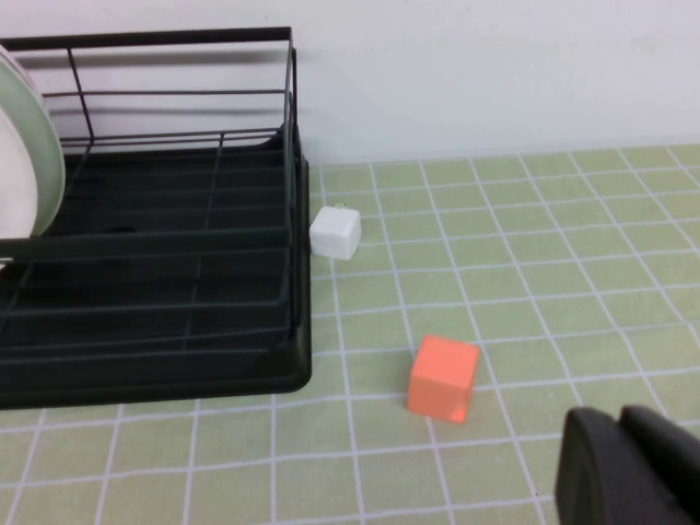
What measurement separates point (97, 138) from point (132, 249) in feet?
1.106

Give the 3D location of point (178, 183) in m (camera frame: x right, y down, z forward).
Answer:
(-0.154, -0.086, 0.607)

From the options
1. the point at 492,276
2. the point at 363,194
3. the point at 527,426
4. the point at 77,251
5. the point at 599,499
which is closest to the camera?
the point at 599,499

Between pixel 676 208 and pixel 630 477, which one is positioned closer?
pixel 630 477

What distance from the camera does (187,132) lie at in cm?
65.5

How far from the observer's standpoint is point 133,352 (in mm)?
426

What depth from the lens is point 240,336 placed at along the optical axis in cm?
43.0

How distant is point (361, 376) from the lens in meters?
0.446

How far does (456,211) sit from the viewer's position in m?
0.589

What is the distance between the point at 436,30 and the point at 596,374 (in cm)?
33.9

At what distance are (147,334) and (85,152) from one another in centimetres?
27.4

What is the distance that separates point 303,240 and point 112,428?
20.0cm

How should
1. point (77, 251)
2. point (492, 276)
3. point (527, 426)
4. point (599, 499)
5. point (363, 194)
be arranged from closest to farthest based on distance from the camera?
point (599, 499) < point (77, 251) < point (527, 426) < point (492, 276) < point (363, 194)

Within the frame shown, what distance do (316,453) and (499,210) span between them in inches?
11.58

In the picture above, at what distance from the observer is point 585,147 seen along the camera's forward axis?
691 mm

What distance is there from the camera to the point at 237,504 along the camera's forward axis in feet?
1.237

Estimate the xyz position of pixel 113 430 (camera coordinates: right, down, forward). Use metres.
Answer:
(-0.145, 0.095, 0.415)

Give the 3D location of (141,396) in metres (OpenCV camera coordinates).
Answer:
(-0.133, 0.077, 0.431)

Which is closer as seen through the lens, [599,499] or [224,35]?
[599,499]

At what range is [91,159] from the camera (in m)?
0.635

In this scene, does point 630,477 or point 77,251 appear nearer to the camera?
point 630,477

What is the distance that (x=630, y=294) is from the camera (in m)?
0.509

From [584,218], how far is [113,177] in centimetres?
42.3
